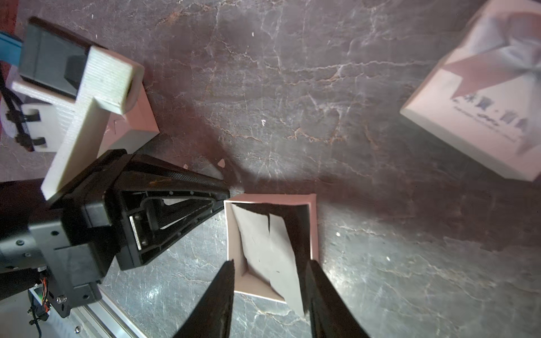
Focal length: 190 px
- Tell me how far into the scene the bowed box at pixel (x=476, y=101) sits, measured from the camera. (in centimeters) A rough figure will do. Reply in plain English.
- Somewhere near 11 cm.
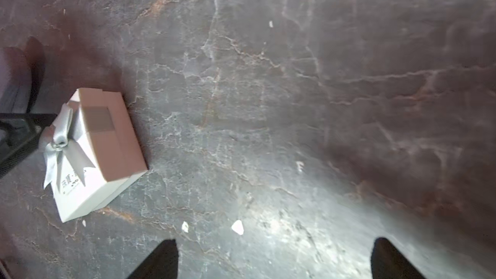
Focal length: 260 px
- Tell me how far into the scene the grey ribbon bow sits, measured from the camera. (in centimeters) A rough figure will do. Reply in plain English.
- Somewhere near 20 cm.
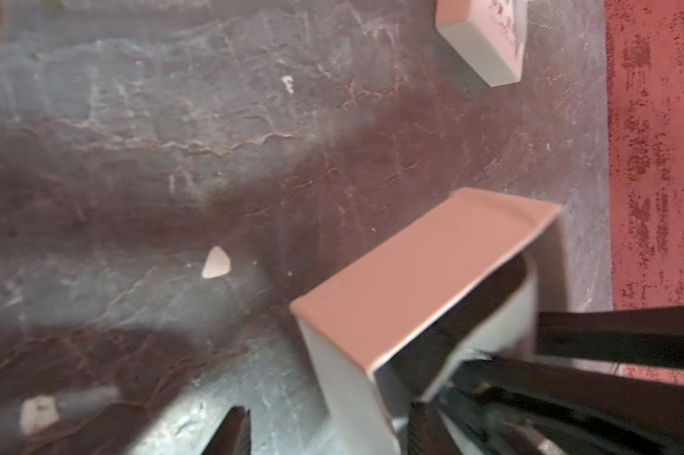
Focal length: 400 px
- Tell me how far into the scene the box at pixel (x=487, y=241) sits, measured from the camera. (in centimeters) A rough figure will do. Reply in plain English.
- Somewhere near 11 cm.
